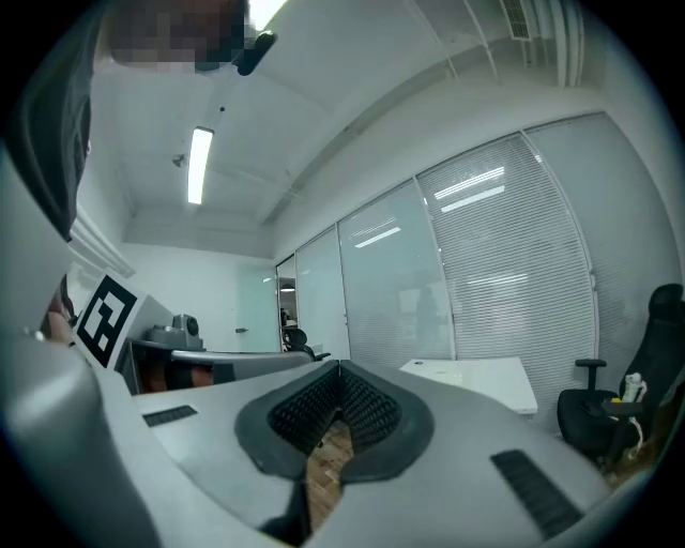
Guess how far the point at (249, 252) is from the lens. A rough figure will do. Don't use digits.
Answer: three hundred ten centimetres
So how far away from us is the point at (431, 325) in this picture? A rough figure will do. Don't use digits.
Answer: one hundred sixteen centimetres
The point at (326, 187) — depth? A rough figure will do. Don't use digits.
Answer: two hundred twenty-four centimetres
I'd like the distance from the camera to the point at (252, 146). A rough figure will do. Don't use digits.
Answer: one hundred seventy-two centimetres
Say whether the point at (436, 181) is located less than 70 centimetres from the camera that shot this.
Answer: nope
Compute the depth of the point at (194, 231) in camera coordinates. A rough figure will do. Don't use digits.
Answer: two hundred forty-two centimetres
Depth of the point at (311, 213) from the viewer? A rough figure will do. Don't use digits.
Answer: two hundred forty-five centimetres
